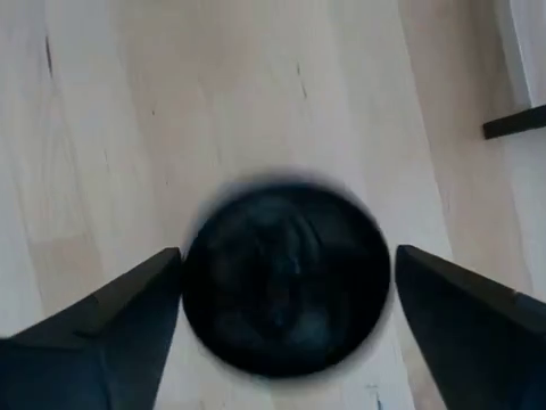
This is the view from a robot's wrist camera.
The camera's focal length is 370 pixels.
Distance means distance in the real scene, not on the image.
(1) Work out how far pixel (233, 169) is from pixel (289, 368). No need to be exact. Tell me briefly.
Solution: Somewhere around 168 mm.
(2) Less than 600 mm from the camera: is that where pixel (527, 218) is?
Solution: yes
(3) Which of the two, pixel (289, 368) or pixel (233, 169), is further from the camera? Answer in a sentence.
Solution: Pixel (233, 169) is the farther one.
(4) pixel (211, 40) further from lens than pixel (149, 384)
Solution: yes
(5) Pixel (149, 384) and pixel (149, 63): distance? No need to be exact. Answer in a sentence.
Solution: My estimate is 221 mm.
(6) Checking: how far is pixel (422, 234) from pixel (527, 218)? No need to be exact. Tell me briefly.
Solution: About 72 mm, straight-line.
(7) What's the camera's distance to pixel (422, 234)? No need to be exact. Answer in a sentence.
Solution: I'd say 255 mm.
